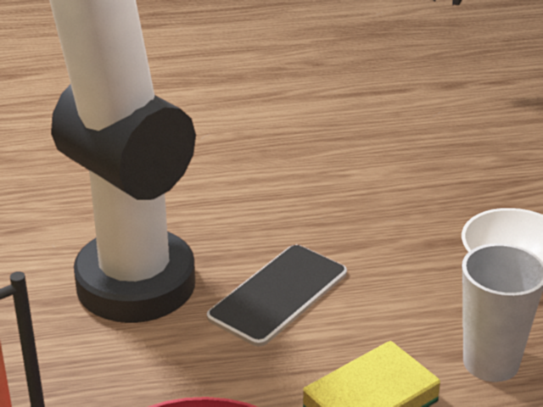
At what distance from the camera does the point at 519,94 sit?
1510mm

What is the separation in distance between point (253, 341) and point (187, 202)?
0.250 metres

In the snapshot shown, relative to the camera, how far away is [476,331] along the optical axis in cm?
105.0

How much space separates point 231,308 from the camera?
45.34 inches

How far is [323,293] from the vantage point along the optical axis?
1177 millimetres

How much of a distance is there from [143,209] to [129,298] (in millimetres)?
90

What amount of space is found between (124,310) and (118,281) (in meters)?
0.031

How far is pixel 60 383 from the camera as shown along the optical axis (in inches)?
42.41

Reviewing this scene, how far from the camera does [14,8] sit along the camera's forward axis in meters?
1.717

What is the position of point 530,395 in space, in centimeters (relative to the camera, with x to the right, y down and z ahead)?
(23.3, 17.3, 106.5)

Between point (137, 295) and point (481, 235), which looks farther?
point (481, 235)

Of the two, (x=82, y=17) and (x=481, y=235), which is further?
(x=481, y=235)

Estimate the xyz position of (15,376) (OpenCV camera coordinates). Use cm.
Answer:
(-23.4, 15.8, 108.6)

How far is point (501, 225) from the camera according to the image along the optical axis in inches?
49.06

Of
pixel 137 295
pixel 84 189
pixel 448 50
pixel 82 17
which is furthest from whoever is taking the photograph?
pixel 448 50

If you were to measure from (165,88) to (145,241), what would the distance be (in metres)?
0.442

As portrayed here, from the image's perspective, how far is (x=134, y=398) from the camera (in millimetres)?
1062
